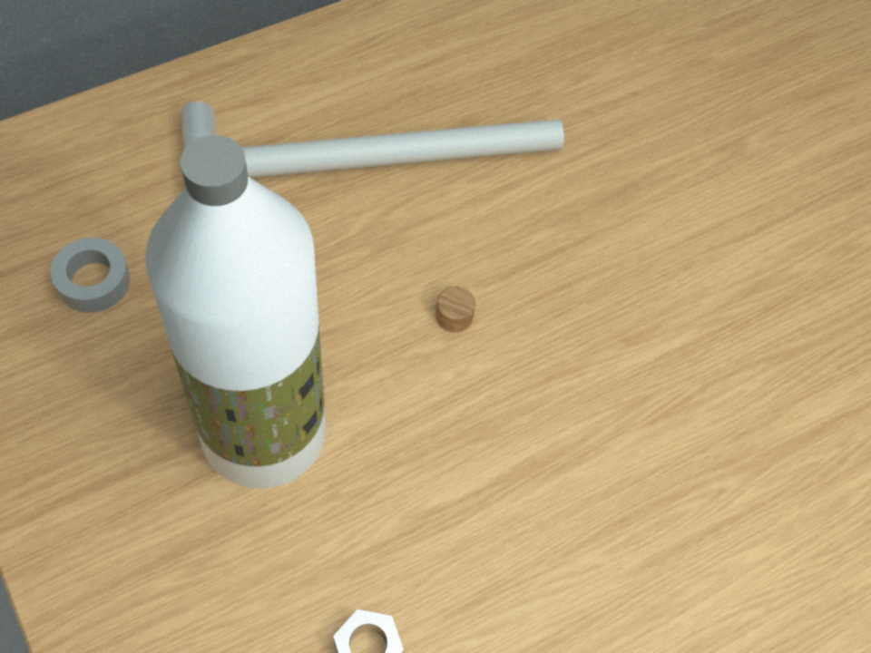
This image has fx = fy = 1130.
Tell me how far into the scene the spot at pixel (259, 205) sits, measured from the camera.

55.6 cm

Compute the depth of the spot at pixel (515, 205) in camera coordinates.

90.6 cm

Give the 3D distance separating the bottle at (241, 316) and the hammer at (380, 145).

35.5 cm

How far away from the viewer does the hammer at (380, 145) sit?

89.6 cm

